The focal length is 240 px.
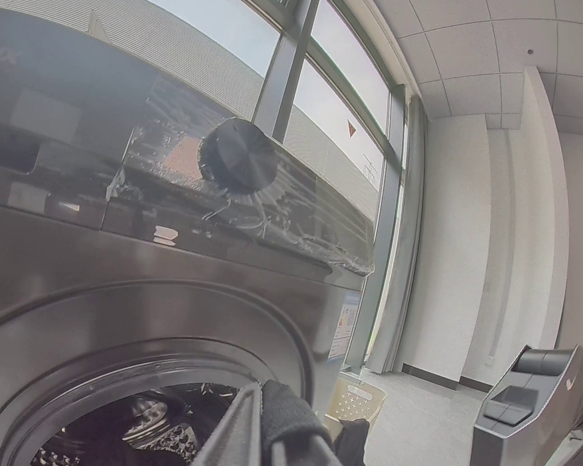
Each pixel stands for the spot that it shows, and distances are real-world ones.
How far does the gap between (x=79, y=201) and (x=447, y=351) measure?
98.69 inches

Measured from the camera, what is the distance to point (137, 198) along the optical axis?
12.4cm

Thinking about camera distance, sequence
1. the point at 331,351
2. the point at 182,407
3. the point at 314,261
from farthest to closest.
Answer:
the point at 182,407 > the point at 331,351 > the point at 314,261

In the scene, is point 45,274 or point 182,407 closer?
point 45,274

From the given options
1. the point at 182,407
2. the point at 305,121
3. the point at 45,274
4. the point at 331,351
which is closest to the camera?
the point at 45,274

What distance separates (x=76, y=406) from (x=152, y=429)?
1.576ft

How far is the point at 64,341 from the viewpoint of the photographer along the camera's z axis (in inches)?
3.73

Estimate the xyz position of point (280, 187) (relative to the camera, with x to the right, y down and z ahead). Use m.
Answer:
(-0.010, -0.044, 0.223)

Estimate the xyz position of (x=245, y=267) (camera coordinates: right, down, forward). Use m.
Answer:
(-0.039, 0.029, 0.194)

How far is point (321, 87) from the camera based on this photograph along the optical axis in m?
1.344

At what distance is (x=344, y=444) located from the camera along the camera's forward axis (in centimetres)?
47.4

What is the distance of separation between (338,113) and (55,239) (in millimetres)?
1683

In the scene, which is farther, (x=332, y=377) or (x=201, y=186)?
(x=332, y=377)

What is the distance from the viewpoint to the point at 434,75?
190.9 cm

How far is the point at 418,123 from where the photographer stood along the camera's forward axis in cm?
223.1

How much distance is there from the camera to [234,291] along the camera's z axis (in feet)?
0.622

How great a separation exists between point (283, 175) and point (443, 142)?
2789mm

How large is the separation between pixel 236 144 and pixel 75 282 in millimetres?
144

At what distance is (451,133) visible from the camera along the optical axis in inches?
88.65

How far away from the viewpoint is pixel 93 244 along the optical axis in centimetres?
10.7

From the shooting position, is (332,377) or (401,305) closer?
(332,377)

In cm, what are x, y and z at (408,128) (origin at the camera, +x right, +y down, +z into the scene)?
(122.6, -110.4, 227.6)

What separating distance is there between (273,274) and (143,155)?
14.9cm
